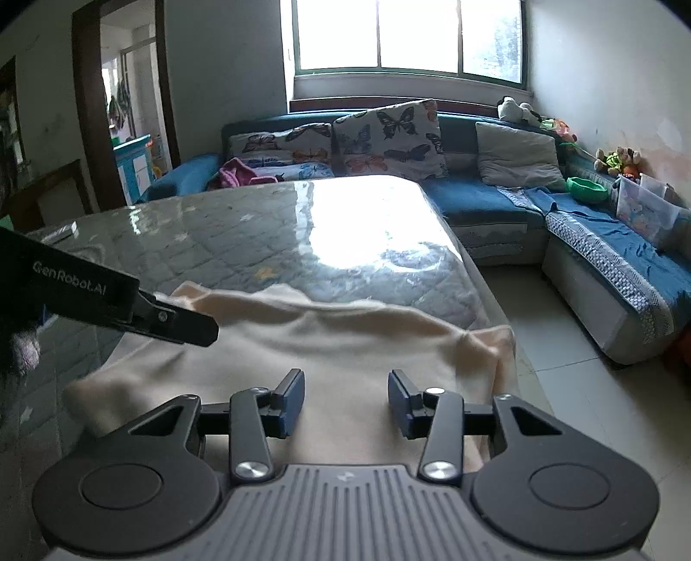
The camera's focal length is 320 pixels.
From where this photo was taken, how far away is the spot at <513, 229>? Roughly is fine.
1.4 m
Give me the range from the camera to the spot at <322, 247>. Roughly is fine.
0.4 m
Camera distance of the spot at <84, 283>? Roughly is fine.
0.1 m
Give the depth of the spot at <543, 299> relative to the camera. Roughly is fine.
1.3 m
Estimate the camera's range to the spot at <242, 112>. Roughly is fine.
1.7 m
